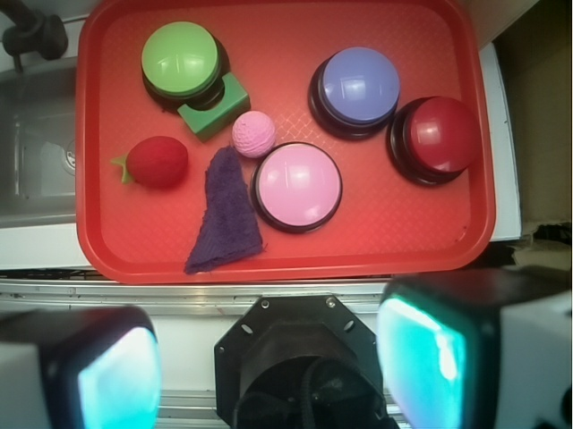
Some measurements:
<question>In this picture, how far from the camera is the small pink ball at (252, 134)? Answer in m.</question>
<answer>0.256m</answer>
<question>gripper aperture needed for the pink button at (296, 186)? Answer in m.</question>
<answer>0.080m</answer>
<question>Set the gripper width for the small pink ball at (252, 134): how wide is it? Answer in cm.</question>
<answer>3.8cm</answer>
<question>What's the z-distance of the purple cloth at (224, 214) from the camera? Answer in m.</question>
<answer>0.276m</answer>
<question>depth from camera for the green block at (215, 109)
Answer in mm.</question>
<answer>259mm</answer>
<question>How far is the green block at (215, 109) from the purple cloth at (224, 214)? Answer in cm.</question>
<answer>9.5cm</answer>
